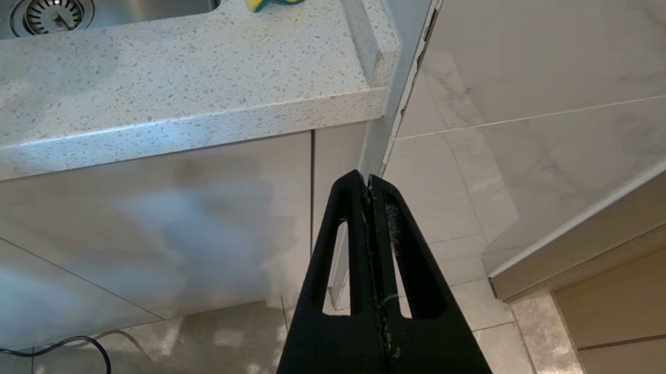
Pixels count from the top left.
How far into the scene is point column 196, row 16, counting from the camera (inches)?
13.4 inches
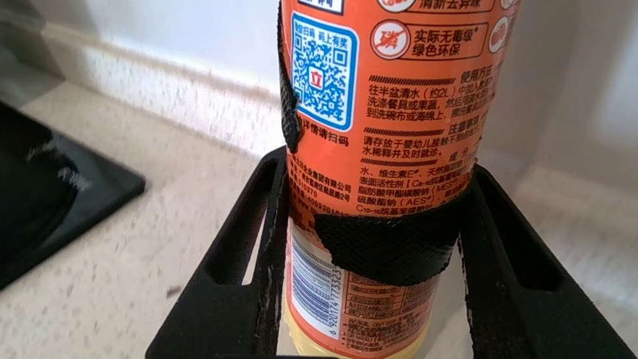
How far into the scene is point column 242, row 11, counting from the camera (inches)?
8.8 inches
